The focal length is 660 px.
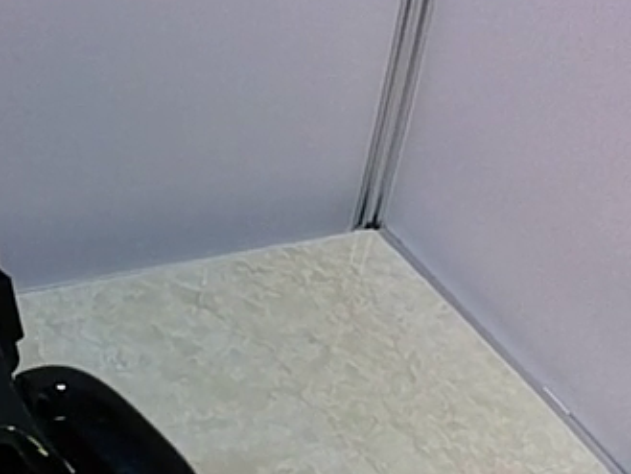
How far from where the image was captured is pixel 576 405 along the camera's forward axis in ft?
2.24

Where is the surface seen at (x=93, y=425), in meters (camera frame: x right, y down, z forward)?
(-0.041, 0.036, 0.115)

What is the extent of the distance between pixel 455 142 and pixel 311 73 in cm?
19.6

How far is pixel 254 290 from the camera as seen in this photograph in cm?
75.6

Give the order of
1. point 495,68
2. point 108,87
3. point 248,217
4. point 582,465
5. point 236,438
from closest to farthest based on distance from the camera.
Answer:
point 236,438
point 582,465
point 108,87
point 495,68
point 248,217

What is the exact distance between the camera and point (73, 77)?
24.88 inches

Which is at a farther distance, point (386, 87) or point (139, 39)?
point (386, 87)

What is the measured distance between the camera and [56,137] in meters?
0.66

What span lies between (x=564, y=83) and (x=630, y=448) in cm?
38.4

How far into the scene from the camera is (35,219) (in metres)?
0.69

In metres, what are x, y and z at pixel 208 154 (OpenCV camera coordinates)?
(-0.128, -0.099, 0.775)

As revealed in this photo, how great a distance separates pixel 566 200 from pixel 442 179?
19.9cm

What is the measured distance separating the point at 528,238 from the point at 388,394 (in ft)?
0.78

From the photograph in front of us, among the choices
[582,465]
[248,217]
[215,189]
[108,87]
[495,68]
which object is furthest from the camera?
[248,217]

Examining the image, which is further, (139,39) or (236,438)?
(139,39)

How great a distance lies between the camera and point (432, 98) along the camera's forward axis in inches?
32.34

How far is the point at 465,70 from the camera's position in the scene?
76.4cm

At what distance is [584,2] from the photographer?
23.55 inches

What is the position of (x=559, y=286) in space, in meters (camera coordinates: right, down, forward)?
(0.271, 0.054, 0.693)

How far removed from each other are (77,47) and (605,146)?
54.1 centimetres

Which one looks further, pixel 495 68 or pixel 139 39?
pixel 495 68

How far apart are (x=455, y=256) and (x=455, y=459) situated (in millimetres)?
304

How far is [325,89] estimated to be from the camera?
81.3cm
